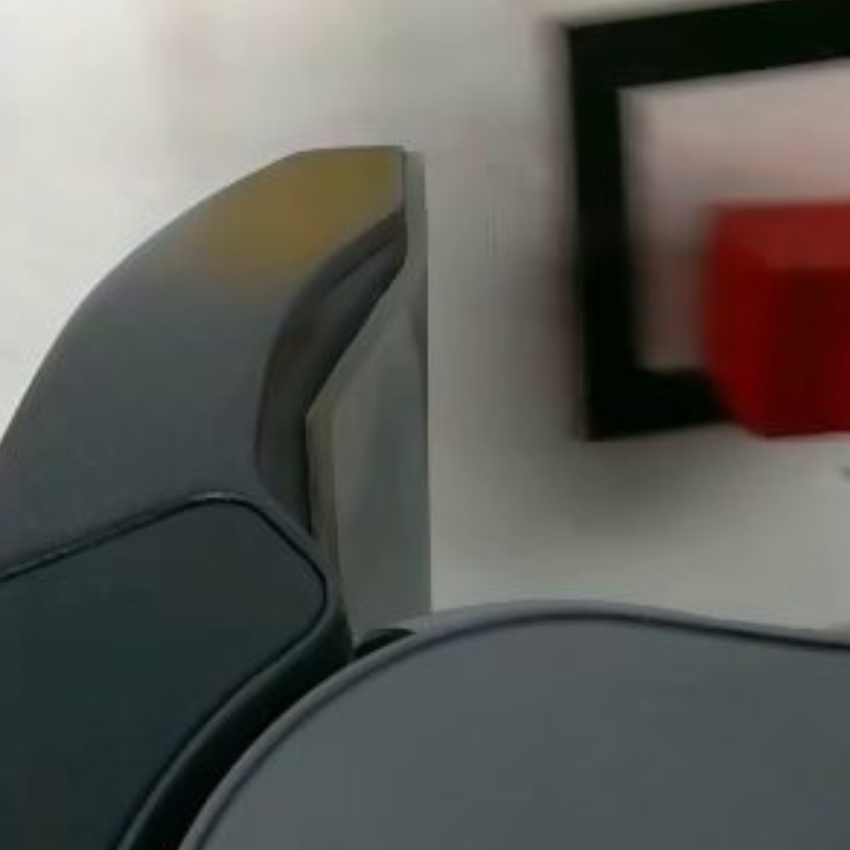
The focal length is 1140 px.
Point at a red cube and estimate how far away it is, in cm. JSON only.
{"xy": [822, 315], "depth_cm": 22.7}
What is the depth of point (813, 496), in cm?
29.3
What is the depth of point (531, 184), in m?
0.253
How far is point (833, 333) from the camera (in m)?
0.229
